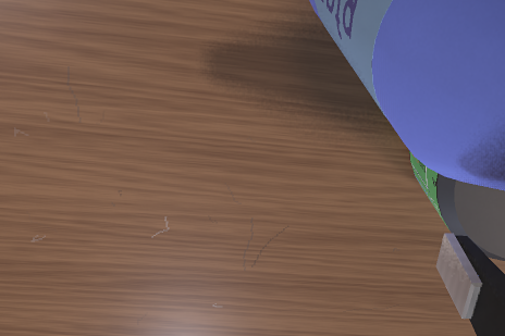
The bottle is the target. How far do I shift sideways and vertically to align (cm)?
Right 4.1 cm, then up 3.7 cm.

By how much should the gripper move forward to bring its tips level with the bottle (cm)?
About 0.6 cm.

